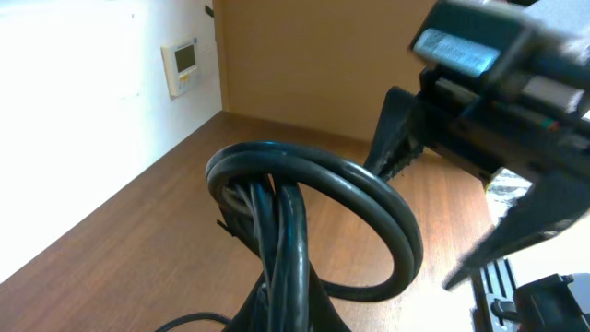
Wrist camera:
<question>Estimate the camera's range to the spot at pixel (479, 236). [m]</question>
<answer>0.617</answer>
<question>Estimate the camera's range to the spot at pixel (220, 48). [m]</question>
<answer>0.912</answer>
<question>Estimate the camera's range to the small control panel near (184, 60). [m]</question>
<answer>0.763</answer>
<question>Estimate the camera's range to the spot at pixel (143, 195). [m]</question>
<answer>0.662</answer>
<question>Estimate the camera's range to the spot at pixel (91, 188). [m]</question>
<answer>0.596</answer>
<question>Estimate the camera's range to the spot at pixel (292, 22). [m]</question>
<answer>0.810</answer>
